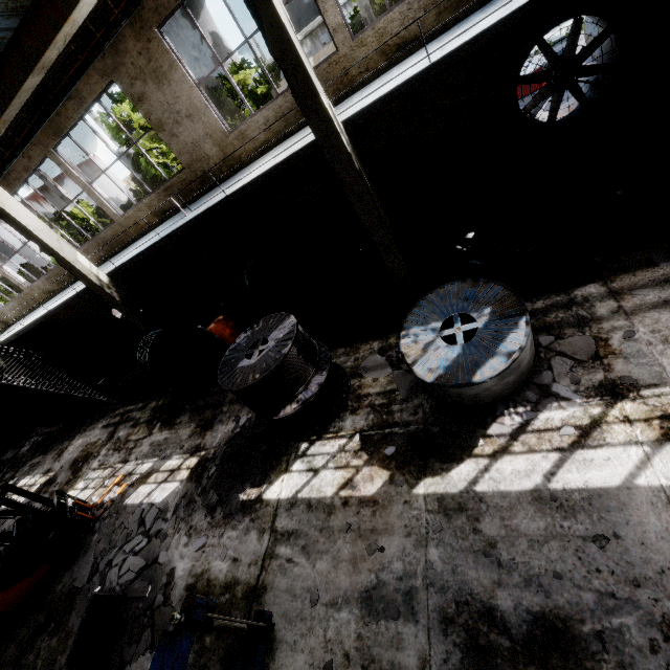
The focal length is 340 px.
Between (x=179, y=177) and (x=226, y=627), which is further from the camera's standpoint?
(x=179, y=177)

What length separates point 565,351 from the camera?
214 inches

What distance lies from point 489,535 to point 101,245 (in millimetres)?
15907

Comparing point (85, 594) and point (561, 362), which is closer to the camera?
point (561, 362)

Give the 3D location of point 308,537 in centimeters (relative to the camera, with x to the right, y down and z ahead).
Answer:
(-45, 340, 563)

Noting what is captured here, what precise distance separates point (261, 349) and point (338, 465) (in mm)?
2810

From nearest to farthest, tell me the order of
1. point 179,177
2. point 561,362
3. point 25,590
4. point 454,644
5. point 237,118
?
point 454,644 → point 561,362 → point 25,590 → point 179,177 → point 237,118

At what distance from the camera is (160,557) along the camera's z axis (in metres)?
7.05

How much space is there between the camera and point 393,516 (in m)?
5.14

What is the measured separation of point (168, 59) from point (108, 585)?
1239 centimetres

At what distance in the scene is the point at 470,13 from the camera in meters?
7.16

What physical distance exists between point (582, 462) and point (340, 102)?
9.35 meters

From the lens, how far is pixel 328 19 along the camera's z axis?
24.9 feet

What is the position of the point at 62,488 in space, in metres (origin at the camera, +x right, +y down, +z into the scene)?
(-9.36, 5.26, 11.49)

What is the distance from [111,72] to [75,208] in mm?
50101

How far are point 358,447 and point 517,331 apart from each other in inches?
134

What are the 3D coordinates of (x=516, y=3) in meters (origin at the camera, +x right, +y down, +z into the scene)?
(2.99, -5.46, 5.52)

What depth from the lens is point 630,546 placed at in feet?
11.9

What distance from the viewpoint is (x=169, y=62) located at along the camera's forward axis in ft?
28.4

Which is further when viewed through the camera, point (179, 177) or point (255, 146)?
point (179, 177)

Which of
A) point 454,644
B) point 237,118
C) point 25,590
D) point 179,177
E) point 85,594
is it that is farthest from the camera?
point 237,118

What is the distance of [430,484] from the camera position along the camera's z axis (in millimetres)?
5164

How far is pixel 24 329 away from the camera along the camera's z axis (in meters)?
14.5
